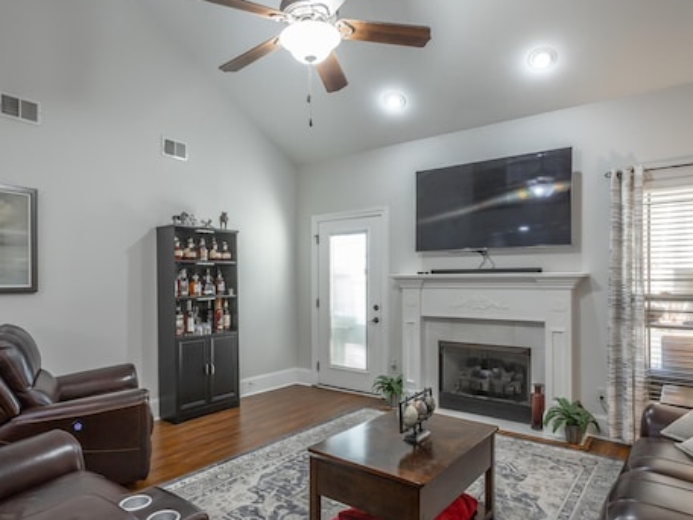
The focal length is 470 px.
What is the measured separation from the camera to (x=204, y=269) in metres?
4.98

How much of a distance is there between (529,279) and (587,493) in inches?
73.7

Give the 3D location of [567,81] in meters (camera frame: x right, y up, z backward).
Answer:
(1.86, 1.50, -4.09)

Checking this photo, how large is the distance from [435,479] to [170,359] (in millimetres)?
3106

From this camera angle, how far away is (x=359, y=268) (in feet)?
18.3

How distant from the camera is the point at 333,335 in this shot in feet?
18.9

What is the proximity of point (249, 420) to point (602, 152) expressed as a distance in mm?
3977

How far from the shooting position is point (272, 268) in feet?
19.1

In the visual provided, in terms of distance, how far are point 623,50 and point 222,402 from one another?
4.69m

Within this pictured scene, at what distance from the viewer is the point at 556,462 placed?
11.2 ft

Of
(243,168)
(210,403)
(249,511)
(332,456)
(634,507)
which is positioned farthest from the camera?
(243,168)

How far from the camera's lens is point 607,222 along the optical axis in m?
4.08

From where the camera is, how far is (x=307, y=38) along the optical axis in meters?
2.57

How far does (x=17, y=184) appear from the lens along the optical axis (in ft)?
11.8

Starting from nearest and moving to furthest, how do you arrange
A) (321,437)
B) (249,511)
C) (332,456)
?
(332,456)
(249,511)
(321,437)

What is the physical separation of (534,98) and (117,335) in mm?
4341

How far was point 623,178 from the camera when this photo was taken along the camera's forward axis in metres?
3.93

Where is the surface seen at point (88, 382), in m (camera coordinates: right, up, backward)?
(-1.92, -0.91, -3.35)

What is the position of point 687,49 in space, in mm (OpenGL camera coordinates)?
(2504, 1541, -3618)

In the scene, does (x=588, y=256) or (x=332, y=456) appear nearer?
(x=332, y=456)

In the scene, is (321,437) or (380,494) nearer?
(380,494)

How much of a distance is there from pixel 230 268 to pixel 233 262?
10 centimetres
